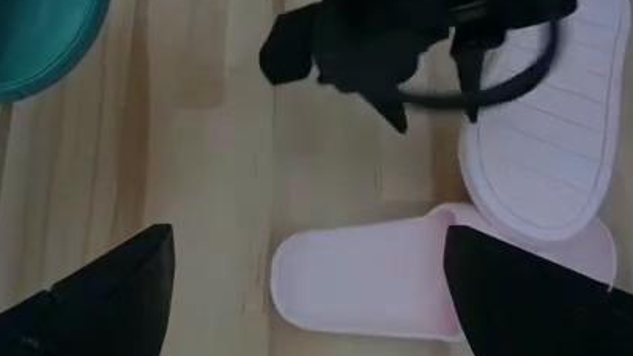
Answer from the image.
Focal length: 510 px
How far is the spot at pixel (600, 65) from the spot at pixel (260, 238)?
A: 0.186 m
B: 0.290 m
B

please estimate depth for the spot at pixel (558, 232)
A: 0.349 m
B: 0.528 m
A

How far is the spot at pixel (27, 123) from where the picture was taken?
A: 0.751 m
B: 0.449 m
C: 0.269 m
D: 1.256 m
B

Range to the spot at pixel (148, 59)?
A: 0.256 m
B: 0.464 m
B

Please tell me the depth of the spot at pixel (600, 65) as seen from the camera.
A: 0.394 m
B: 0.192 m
A

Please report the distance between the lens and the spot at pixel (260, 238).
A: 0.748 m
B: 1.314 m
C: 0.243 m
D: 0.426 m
D

